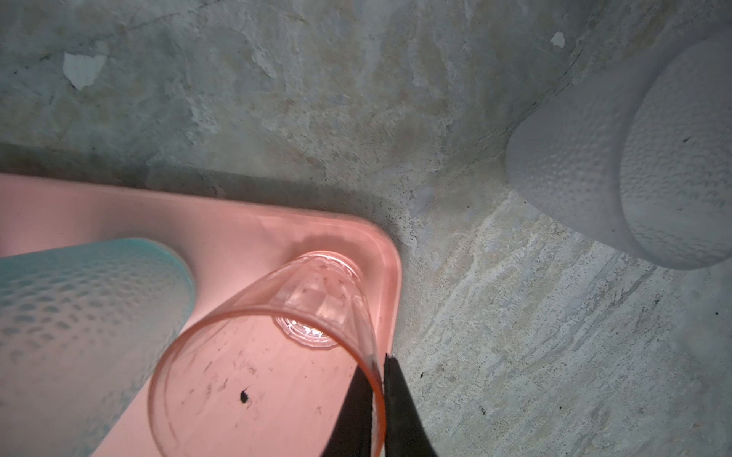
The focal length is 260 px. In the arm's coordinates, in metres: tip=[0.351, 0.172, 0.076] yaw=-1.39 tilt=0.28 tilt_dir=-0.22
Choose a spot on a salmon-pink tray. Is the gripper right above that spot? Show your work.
Salmon-pink tray: pixel (235, 240)
Going straight down, the gripper lands at: (361, 292)
Error right in the image: about -0.073 m
Error up in the image: about 0.032 m
Image right, in the arm's axes = (cos(yaw), sin(yaw)) = (cos(-1.39), sin(-1.39)) = (0.180, -0.984)
Image up, in the arm's axes = (-sin(yaw), cos(yaw)) = (0.984, 0.180)
Move = error right * image right + error up * image up = -0.073 * (0.180, -0.984) + 0.032 * (0.984, 0.180) = (0.018, 0.078) m
New position = tip + move = (0.351, 0.172) + (0.018, 0.078) = (0.369, 0.250) m
Length of the move = sqrt(0.018^2 + 0.078^2) = 0.080 m
Lined up (within 0.02 m)? 0.080 >= 0.02, so no
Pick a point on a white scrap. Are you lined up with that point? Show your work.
White scrap: pixel (82, 67)
Going straight down, the gripper lands at: (361, 292)
Error right in the image: about -0.134 m
Error up in the image: about 0.113 m
Image right, in the arm's axes = (cos(yaw), sin(yaw)) = (cos(-1.39), sin(-1.39)) = (0.180, -0.984)
Image up, in the arm's axes = (-sin(yaw), cos(yaw)) = (0.984, 0.180)
Move = error right * image right + error up * image up = -0.134 * (0.180, -0.984) + 0.113 * (0.984, 0.180) = (0.087, 0.152) m
New position = tip + move = (0.351, 0.172) + (0.087, 0.152) = (0.438, 0.324) m
Length of the move = sqrt(0.087^2 + 0.152^2) = 0.175 m
Lined up (within 0.02 m)? 0.175 >= 0.02, so no
